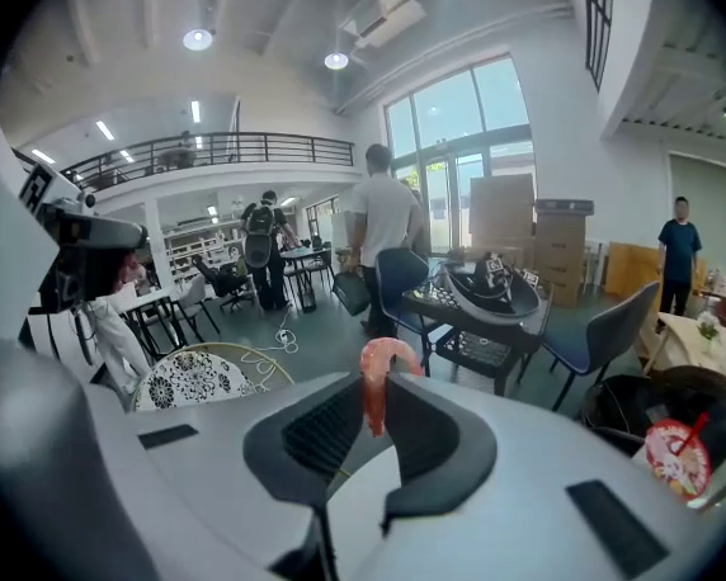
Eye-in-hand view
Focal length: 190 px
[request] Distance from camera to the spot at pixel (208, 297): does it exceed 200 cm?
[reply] Yep.
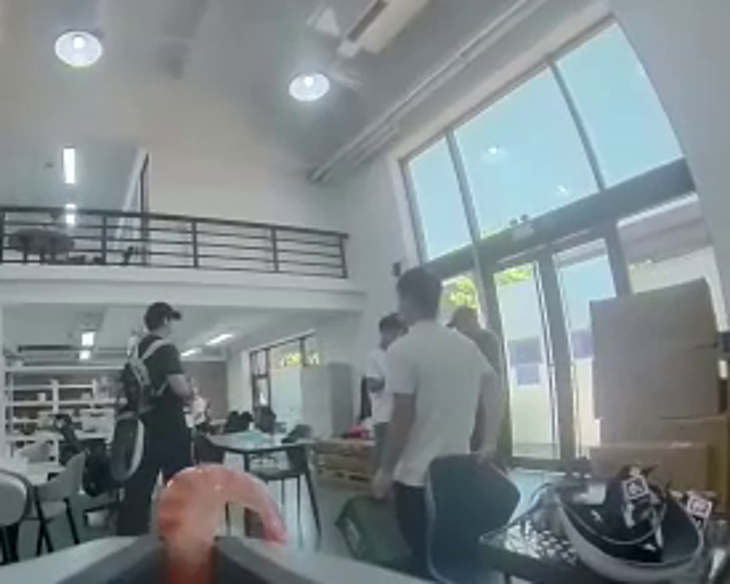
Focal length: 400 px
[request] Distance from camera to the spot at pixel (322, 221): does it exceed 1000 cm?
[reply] Nope.
